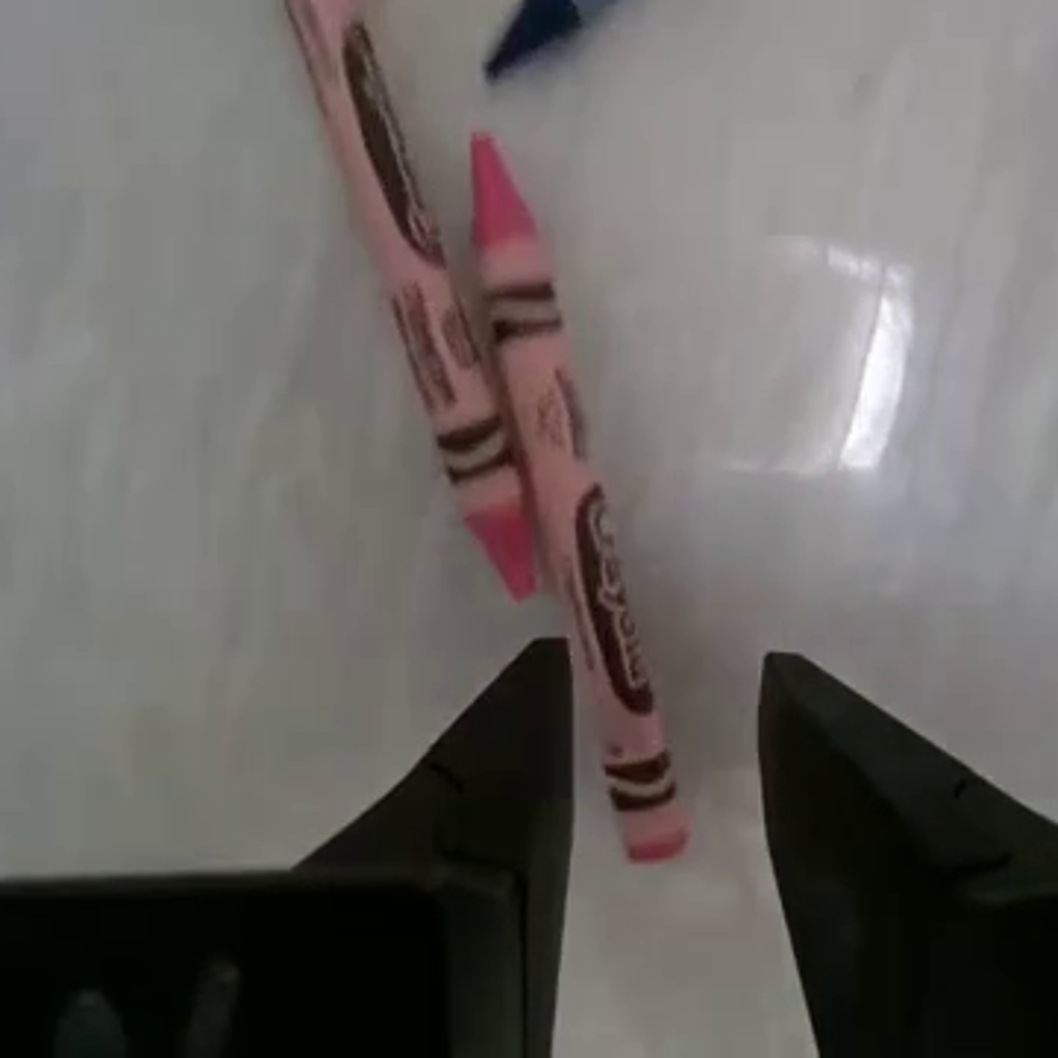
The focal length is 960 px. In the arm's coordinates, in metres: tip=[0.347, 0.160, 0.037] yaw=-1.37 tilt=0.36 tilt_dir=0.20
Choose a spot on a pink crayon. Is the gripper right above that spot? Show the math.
Pink crayon: pixel (568, 559)
Where the gripper would land: (662, 683)
Gap right in the picture ≈ -0.011 m
Gap up in the picture ≈ 0.015 m
Picture right, in the arm's axes = (cos(yaw), sin(yaw)) = (cos(-1.37), sin(-1.37)) = (0.199, -0.980)
Picture up, in the arm's axes = (-sin(yaw), cos(yaw)) = (0.980, 0.199)
Move = gap right × picture right + gap up × picture up = -0.011 × (0.199, -0.980) + 0.015 × (0.980, 0.199) = (0.013, 0.014) m
New position = tip + move = (0.347, 0.160) + (0.013, 0.014) = (0.360, 0.174) m
Distance to move = √(0.013² + 0.014²) = 0.019 m
Lined up (within 0.02 m)? 0.019 < 0.02, so yes
